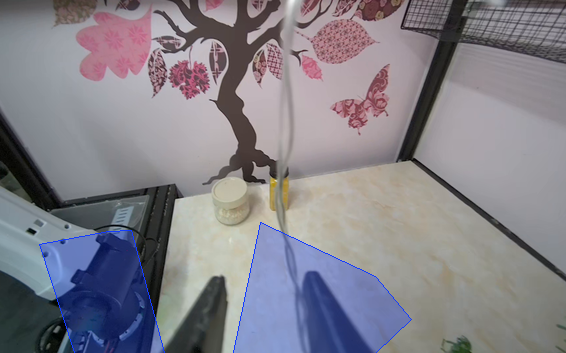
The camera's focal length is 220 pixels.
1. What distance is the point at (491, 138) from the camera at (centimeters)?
55.8cm
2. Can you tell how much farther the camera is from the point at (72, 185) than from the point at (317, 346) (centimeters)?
46.5cm
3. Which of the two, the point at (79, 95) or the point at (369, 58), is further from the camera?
the point at (369, 58)
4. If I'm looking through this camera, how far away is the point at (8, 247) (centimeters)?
19.6cm
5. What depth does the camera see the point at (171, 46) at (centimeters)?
43.0cm
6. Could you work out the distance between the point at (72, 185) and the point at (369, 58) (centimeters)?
83.1cm
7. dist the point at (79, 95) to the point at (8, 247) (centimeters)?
36.8cm
